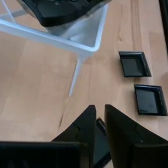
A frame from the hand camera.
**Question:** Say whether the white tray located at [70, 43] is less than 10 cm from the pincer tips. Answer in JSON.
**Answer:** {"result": true}

